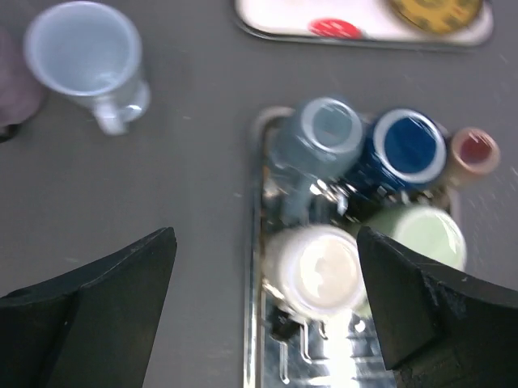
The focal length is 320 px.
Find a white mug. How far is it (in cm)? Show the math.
Location: (82, 48)
Edge pixels: (65, 95), (127, 18)
Size in the image = sqrt((127 - 65)^2 + (95 - 18)^2) = 99 px
Real size ≈ 8.6 cm
Depth = focal length * real size / size in the image = 320 * 8.6 / 99 = 27.8 cm
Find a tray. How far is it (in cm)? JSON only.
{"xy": [337, 353], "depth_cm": 34.8}
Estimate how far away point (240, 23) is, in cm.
38.8
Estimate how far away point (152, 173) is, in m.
0.350
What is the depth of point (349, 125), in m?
0.269
